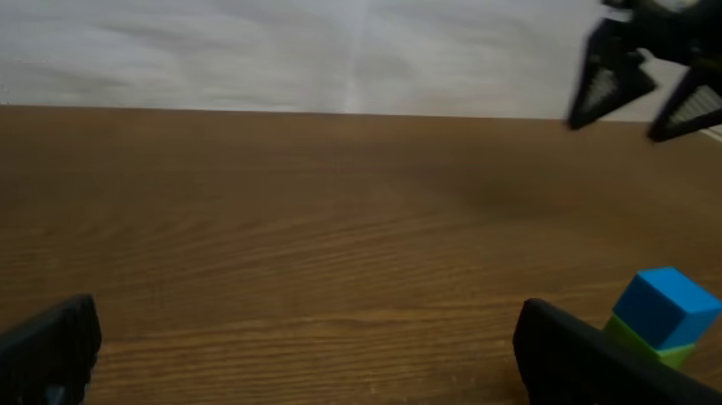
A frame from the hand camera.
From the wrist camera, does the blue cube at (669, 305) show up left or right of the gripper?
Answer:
Right.
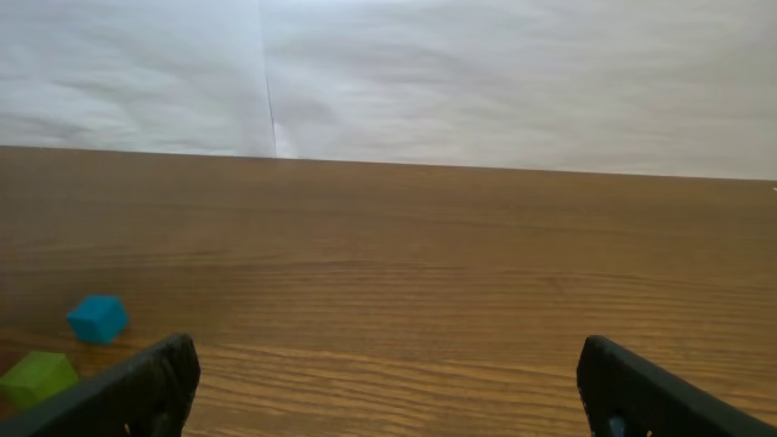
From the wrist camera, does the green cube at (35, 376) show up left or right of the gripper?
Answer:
Left.
